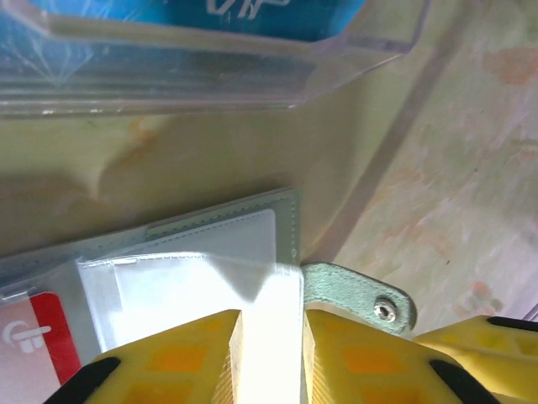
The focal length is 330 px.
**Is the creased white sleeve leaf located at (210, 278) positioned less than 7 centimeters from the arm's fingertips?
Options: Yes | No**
Yes

